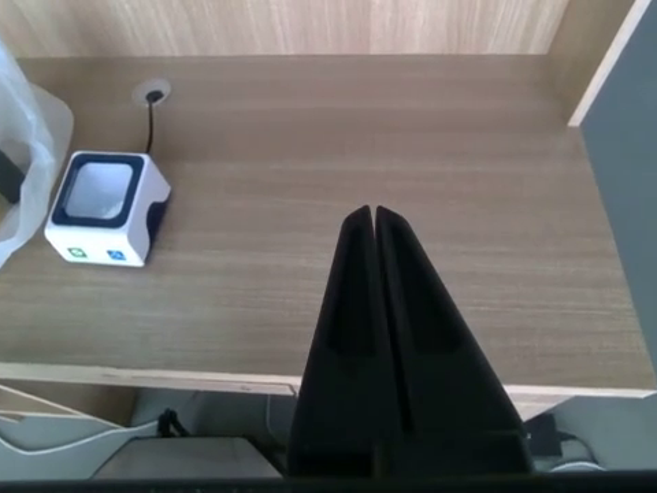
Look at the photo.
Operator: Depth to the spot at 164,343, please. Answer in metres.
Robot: It's about 0.449 m away.
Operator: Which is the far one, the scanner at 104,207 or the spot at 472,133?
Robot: The spot at 472,133, by depth.
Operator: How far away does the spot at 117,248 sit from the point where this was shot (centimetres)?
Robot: It's about 47.1 cm away.
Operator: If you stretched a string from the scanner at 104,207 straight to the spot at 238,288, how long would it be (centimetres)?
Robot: 16.4 cm or so.
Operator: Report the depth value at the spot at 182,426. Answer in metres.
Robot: The spot at 182,426 sits about 1.084 m away.
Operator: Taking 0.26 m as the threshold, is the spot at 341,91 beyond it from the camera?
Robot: yes
